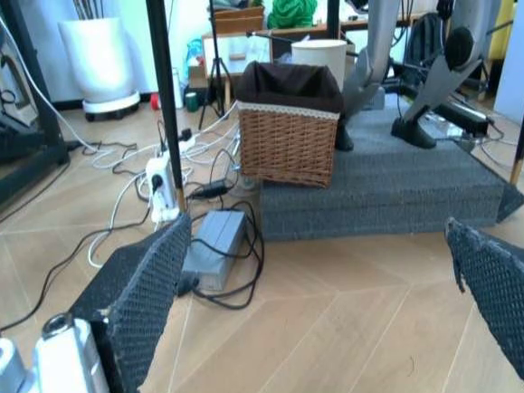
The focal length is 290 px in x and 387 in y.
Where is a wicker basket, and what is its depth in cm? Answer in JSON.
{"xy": [287, 145], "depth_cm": 88.2}
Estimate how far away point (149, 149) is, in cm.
160.8
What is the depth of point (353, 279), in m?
0.79
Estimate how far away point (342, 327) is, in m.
0.68
